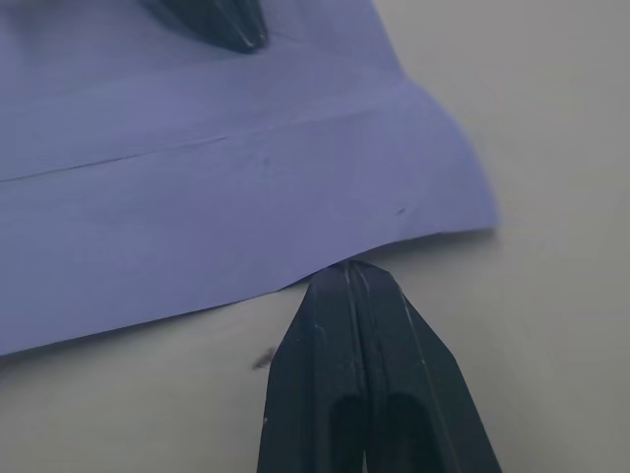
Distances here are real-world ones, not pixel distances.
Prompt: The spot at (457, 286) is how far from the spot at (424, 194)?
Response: 0.026 metres

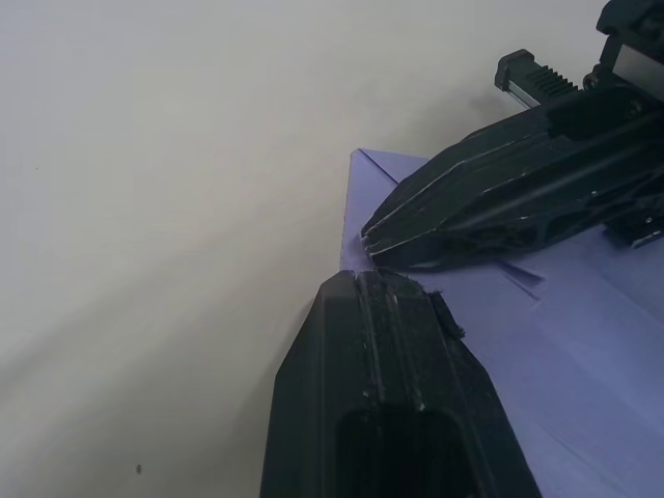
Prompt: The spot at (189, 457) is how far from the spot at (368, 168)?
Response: 0.086 metres

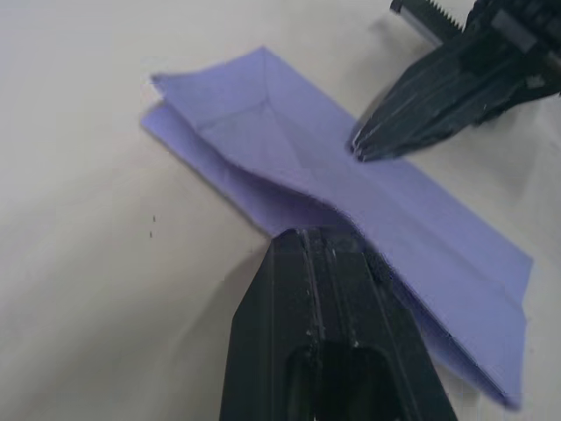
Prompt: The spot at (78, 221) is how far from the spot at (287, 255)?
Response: 0.061 metres

